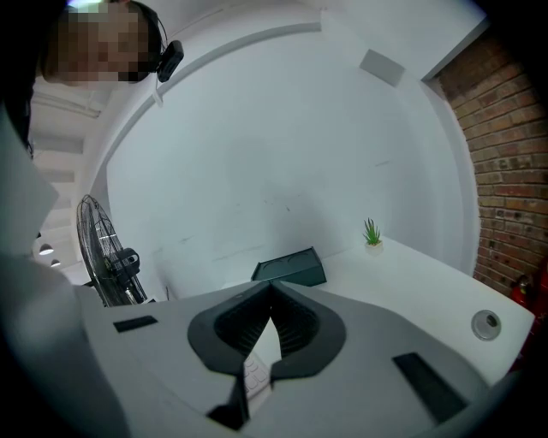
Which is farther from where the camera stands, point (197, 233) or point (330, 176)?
point (197, 233)

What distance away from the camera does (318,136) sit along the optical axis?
1.600 feet

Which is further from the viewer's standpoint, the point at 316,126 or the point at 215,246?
the point at 215,246

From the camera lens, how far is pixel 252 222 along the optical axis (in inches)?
22.26

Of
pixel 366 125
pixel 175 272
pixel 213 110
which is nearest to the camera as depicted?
pixel 366 125

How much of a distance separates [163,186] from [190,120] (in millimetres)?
422

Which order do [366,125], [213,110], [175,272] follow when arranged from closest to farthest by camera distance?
[366,125], [213,110], [175,272]

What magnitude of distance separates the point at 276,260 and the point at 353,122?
71.3 centimetres

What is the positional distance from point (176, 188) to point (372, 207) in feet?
3.21

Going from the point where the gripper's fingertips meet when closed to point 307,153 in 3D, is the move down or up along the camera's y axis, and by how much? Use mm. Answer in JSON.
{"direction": "up", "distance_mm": 324}

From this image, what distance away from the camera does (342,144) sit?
477mm

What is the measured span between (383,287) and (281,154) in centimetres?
58.5

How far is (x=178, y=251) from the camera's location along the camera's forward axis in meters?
0.65

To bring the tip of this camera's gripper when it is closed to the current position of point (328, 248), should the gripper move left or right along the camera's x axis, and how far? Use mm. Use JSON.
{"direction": "right", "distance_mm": 243}

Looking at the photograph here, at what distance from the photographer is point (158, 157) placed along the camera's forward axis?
2.008 ft

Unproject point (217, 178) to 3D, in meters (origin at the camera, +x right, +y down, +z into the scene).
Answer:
(-0.264, -0.186, 0.567)

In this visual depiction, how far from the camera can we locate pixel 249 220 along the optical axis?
0.57 m

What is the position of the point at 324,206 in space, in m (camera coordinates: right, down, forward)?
(0.208, -0.047, 0.517)

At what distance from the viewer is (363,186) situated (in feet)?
1.59

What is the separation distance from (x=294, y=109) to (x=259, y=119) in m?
0.17

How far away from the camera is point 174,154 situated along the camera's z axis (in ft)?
1.94

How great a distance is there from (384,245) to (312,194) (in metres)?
0.36

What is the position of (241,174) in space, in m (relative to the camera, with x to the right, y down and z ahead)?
(-0.147, -0.192, 0.550)

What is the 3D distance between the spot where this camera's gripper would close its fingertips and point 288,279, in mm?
325

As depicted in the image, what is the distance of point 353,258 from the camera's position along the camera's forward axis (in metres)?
0.44

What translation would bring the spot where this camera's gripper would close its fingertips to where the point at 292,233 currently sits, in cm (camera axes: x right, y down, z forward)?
(8.5, 1.6, 43.9)

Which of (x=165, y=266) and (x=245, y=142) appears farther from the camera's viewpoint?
(x=165, y=266)
